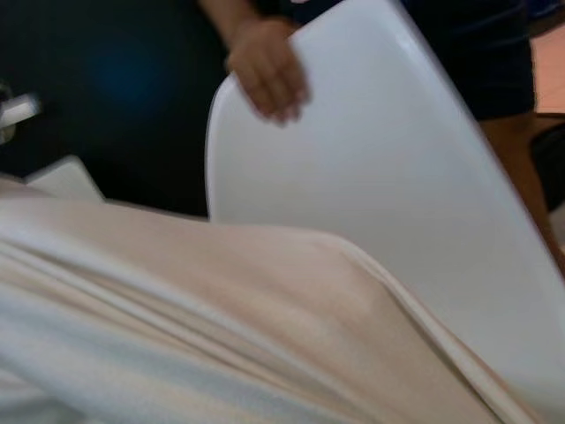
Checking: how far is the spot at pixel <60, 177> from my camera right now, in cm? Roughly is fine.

62

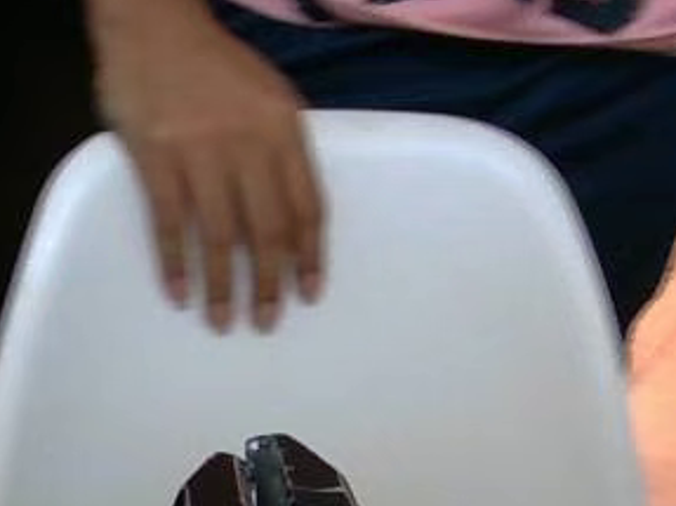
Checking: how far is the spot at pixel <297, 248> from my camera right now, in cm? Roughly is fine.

44

